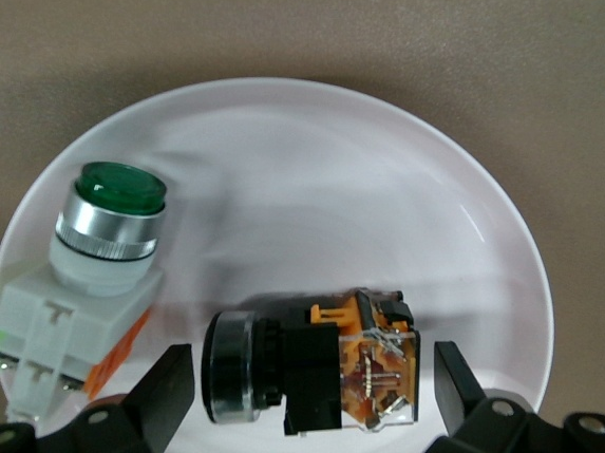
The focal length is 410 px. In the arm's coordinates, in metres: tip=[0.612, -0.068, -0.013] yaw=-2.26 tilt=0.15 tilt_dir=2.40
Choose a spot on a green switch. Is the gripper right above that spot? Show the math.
Green switch: pixel (89, 262)
Spot straight below the gripper: (313, 349)
Error right in the picture ≈ -0.057 m
Error up in the picture ≈ 0.055 m
Picture right, in the arm's axes = (cos(yaw), sin(yaw)) = (cos(-2.26), sin(-2.26)) = (-0.636, -0.772)
Picture up, in the arm's axes = (-sin(yaw), cos(yaw)) = (0.772, -0.636)
Move = error right × picture right + error up × picture up = -0.057 × (-0.636, -0.772) + 0.055 × (0.772, -0.636) = (0.079, 0.009) m
New position = tip + move = (0.612, -0.068) + (0.079, 0.009) = (0.691, -0.059) m
Length of the move = √(0.079² + 0.009²) = 0.080 m
Lined up (within 0.02 m)? 0.080 ≥ 0.02, so no
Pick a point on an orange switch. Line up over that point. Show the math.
Orange switch: pixel (313, 369)
Spot straight below the gripper: (313, 349)
Error right in the picture ≈ 0.003 m
Error up in the picture ≈ 0.018 m (measured parallel to the ground, though from here the point appears below the landing spot)
Picture right, in the arm's axes = (cos(yaw), sin(yaw)) = (cos(-2.26), sin(-2.26)) = (-0.636, -0.772)
Picture up, in the arm's axes = (-sin(yaw), cos(yaw)) = (0.772, -0.636)
Move = error right × picture right + error up × picture up = 0.003 × (-0.636, -0.772) + 0.018 × (0.772, -0.636) = (0.012, -0.014) m
New position = tip + move = (0.612, -0.068) + (0.012, -0.014) = (0.624, -0.082) m
Length of the move = √(0.012² + (-0.014)²) = 0.018 m
Lined up before the move (within 0.02 m)? 0.018 < 0.02, so yes
